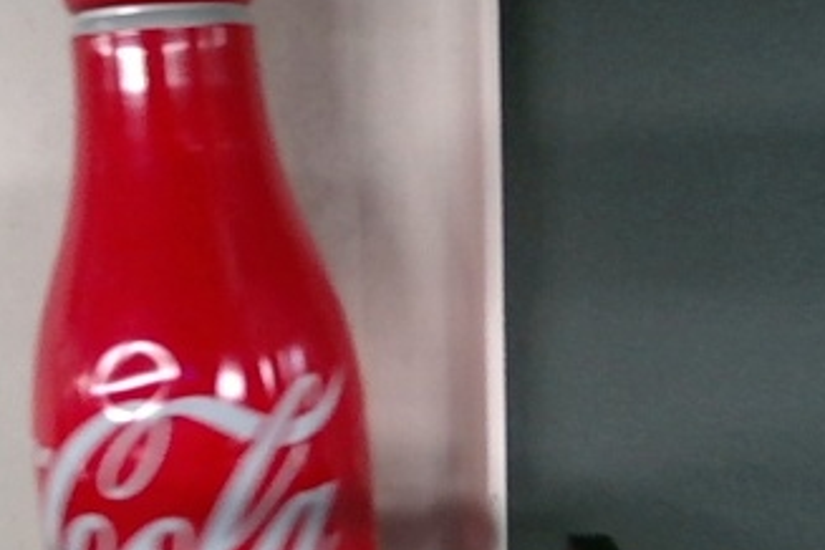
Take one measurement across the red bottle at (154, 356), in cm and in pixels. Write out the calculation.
Physical span ≈ 4.5 cm
Endpoints: (39, 366), (349, 340)
Span in the image = √((349 − 39)² + (366 − 340)²) = 311 px
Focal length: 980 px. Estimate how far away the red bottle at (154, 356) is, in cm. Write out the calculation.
Depth = focal length × physical span ÷ span in the image = 980 × 4.5 ÷ 311 = 14.2 cm
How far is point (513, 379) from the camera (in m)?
0.187
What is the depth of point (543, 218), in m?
0.183
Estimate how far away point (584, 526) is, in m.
0.190
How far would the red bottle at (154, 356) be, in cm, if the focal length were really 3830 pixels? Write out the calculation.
Depth = focal length × physical span ÷ span in the image = 3830 × 4.5 ÷ 311 = 55.4 cm
